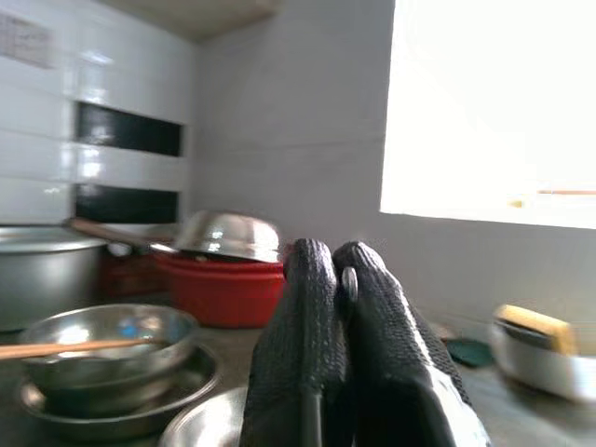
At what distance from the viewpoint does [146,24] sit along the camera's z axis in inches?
36.88

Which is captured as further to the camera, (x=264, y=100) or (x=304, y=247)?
(x=264, y=100)

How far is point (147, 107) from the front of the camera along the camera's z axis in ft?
3.119

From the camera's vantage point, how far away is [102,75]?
0.877m

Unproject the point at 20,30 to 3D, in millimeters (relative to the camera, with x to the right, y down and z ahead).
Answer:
(-572, -386, 775)

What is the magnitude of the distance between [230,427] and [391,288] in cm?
27.0

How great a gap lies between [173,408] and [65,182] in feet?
2.371

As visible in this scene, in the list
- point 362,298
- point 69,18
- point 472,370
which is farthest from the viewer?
point 69,18

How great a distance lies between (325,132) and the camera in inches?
31.85

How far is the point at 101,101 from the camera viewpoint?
2.882ft

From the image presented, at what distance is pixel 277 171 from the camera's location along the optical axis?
87.8 centimetres

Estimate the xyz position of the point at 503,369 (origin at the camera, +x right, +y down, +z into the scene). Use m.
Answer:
(0.257, 0.190, 0.478)

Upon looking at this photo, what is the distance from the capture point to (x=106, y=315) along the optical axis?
38.9 centimetres

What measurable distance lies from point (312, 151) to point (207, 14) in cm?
42.8

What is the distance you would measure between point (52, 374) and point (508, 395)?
1.467 ft

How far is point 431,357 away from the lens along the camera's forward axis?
60mm

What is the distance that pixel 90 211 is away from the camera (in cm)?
87.8

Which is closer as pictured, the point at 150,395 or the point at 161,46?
the point at 150,395

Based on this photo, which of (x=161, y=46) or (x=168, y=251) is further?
(x=161, y=46)

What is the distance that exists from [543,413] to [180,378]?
35.8 centimetres

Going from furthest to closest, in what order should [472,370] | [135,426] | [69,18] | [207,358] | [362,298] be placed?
[69,18]
[472,370]
[207,358]
[135,426]
[362,298]

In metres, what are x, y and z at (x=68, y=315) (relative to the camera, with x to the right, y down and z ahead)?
(-0.224, 0.093, 0.365)

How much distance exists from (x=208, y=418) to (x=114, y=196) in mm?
758
